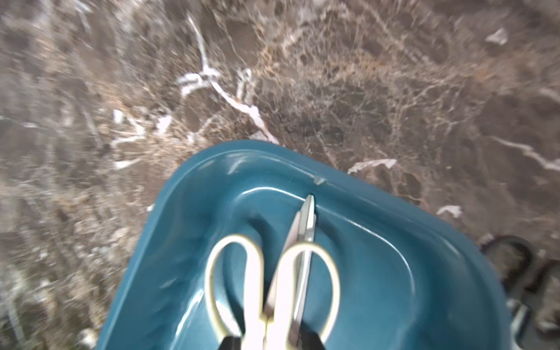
how about the spot at pixel column 518, row 227, is it farther than 14 cm from the camera Yes.
what is distance of the storage box at column 435, row 287 to the camera About 16.3 cm.
What is the distance between the camera and the spot at pixel column 195, row 246? About 18.5 cm.
